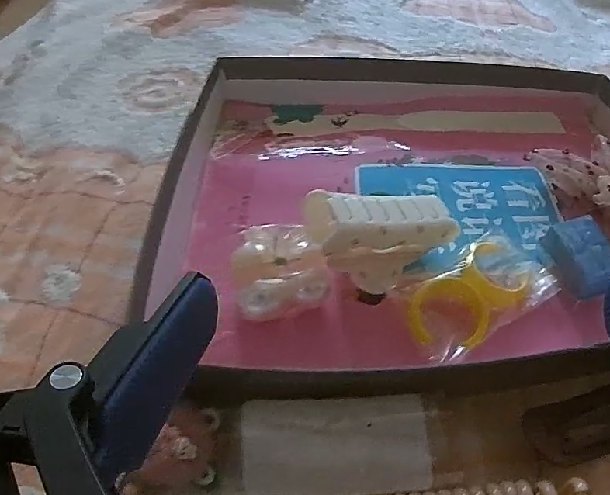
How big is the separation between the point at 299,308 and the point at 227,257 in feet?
0.17

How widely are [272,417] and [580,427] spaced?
0.410 feet

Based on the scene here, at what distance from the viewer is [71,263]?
0.801 ft

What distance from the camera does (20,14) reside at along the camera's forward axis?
1.466 feet

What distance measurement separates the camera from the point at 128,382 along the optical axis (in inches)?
3.19

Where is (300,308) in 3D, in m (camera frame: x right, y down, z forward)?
(-0.002, 0.028, 0.217)

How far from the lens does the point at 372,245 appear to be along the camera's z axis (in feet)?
0.68

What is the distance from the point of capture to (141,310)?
193mm

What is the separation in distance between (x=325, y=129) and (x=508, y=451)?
227mm

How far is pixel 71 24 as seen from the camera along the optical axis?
0.42 m

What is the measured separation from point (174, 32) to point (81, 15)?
0.406 feet

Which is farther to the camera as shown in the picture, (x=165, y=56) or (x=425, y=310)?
(x=165, y=56)

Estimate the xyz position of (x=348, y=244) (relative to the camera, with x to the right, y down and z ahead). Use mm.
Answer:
(18, -1, 202)

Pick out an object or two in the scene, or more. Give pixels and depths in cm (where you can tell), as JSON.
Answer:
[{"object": "dark clip", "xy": [587, 426], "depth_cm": 16.9}, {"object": "blue clip", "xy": [582, 247], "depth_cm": 21.1}, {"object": "clear bag", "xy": [463, 301]}, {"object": "pale clip", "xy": [272, 269], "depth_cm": 21.1}]

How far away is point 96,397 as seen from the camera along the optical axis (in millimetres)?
77

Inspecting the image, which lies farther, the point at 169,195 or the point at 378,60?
the point at 378,60

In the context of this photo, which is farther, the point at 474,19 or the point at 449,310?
the point at 474,19

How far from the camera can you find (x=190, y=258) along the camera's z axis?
247 millimetres
